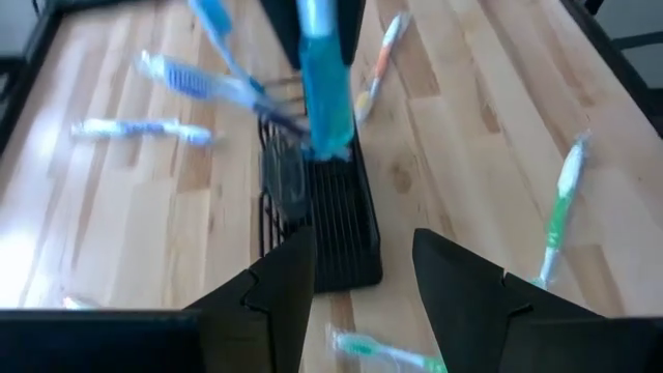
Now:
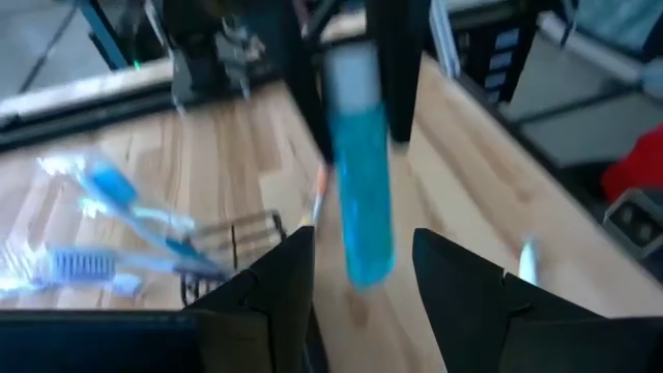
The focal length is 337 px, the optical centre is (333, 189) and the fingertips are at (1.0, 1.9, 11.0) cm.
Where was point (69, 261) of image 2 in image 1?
[179, 76]
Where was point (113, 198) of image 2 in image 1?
[214, 24]
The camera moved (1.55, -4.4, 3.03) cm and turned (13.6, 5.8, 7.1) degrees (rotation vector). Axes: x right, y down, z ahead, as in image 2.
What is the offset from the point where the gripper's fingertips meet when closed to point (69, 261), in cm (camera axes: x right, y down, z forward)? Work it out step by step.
Same point in image 1: (179, 76)
Lens distortion: small
Without the rotation = (179, 76) rotated by (-13.6, -5.8, -7.1) degrees = (135, 178)
Shift in y = 178 - 261 = -83 px
Pixels from centre = 178 - 189 = -11 px
Depth = (focal length * move down - pixels from centre * move ahead) / shift = (337 * (-4.4) - (-11) * 3.03) / (-83) = (-1482.8 - (-33.33)) / (-83) = -1449.47 / (-83) = 17.5 cm
Right of the camera ~ -13.9 cm
Down from the camera ~ 3.8 cm
Offset = (right, down, depth) - fingertips = (-13.9, 3.8, 17.5) - (1.0, 1.9, 11.0) = (-14.9, 1.9, 6.5) cm
Would the fingertips close on that exact spot? no
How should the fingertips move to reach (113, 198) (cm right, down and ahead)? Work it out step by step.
Same point in image 1: (214, 24)
Lens distortion: small
Without the rotation = (214, 24) rotated by (-13.6, -5.8, -7.1) degrees = (171, 126)
Shift in y = 126 - 198 = -72 px
Pixels from centre = 126 - 189 = -63 px
Depth = (focal length * move down - pixels from centre * move ahead) / shift = (337 * (-4.4) - (-63) * 3.03) / (-72) = (-1482.8 - (-190.89)) / (-72) = -1291.91 / (-72) = 17.9 cm
Right of the camera = (x - centre x) * depth / focal length = (113 - 333) * 17.9 / 337 = -11.7 cm
Down from the camera = (y - centre y) * depth / focal length = (198 - 189) * 17.9 / 337 = 0.5 cm
Offset = (right, down, depth) - fingertips = (-11.7, 0.5, 17.9) - (1.0, 1.9, 11.0) = (-12.7, -1.4, 6.9) cm
Would the fingertips close on that exact spot? no
